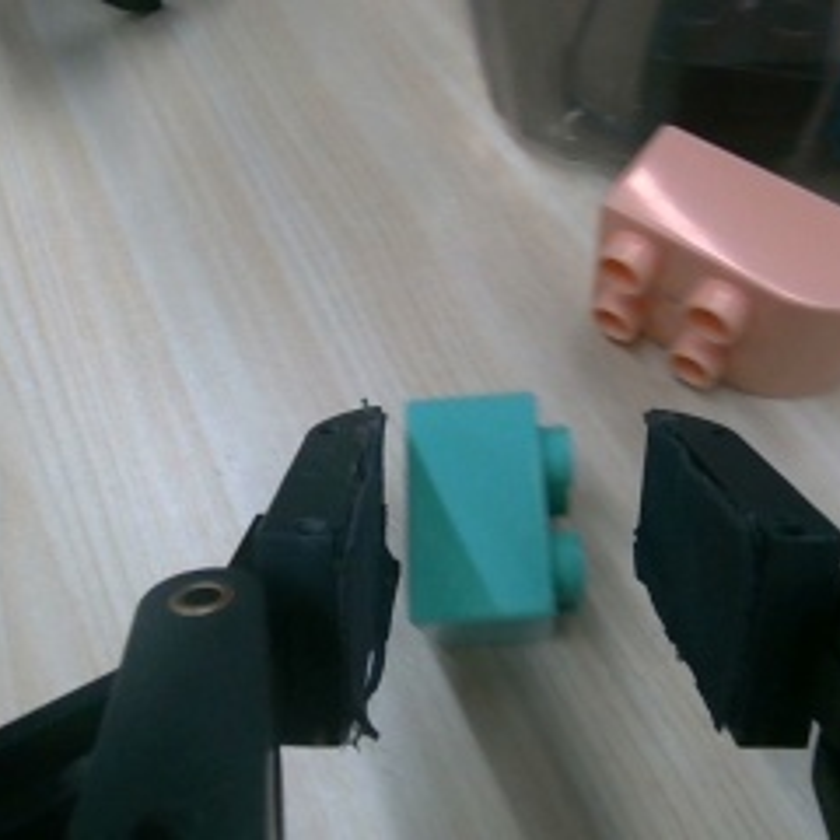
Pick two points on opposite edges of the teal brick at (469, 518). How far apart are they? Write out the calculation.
Real size ~ 1.8 cm
Edge pixels: (407, 518), (554, 518)
Size in the image = 554 - 407 = 147 px
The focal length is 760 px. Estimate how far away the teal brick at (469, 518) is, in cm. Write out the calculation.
Depth = focal length * real size / size in the image = 760 * 1.8 / 147 = 9.3 cm
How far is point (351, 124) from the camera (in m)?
0.175
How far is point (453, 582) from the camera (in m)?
0.092
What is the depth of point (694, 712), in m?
0.119
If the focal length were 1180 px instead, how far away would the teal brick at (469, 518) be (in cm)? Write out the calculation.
Depth = focal length * real size / size in the image = 1180 * 1.8 / 147 = 14.4 cm
